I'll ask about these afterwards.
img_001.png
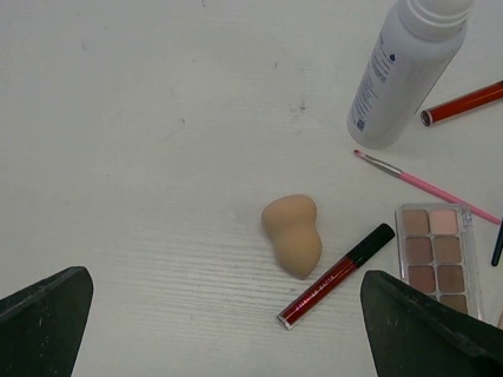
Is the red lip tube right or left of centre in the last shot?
right

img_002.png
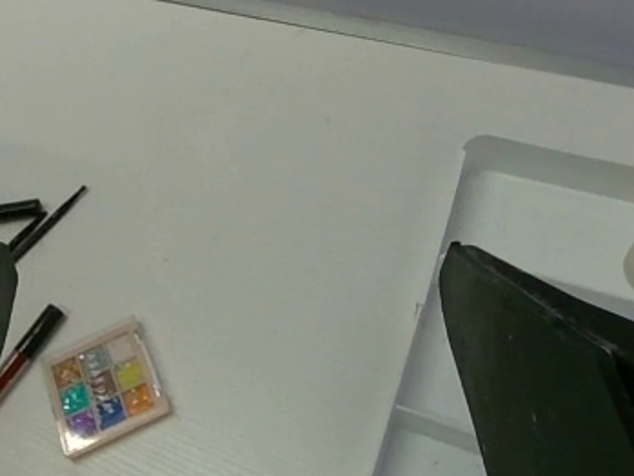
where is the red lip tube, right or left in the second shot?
left

